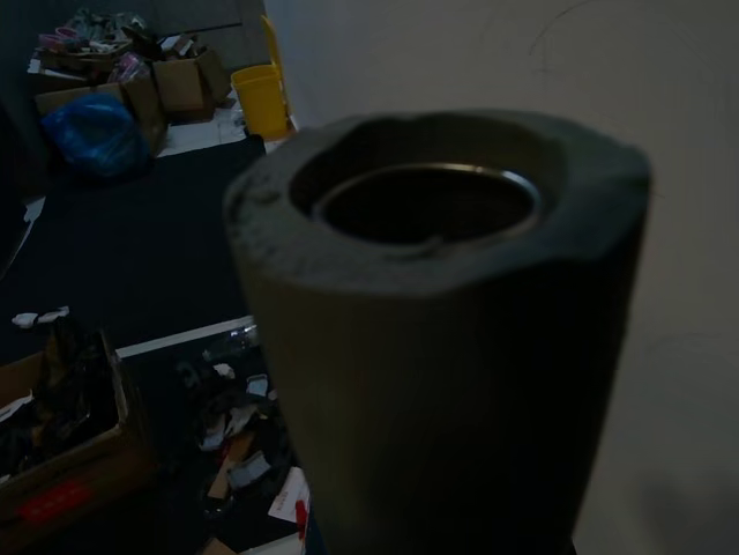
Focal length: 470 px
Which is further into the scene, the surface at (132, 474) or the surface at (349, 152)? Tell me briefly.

The farther one is the surface at (132, 474).

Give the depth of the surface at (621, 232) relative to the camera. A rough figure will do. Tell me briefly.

About 76 millimetres.

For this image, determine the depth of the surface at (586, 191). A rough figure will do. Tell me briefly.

It's about 82 millimetres away.

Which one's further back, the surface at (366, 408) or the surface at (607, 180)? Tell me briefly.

The surface at (607, 180) lies farther out.

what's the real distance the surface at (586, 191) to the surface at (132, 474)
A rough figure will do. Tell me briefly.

984 millimetres

